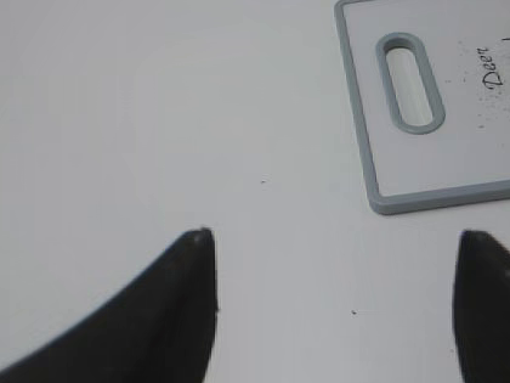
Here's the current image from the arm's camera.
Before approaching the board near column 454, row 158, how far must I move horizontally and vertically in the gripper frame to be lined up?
Right 9 centimeters, down 10 centimeters.
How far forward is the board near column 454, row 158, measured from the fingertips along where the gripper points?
28 centimeters.
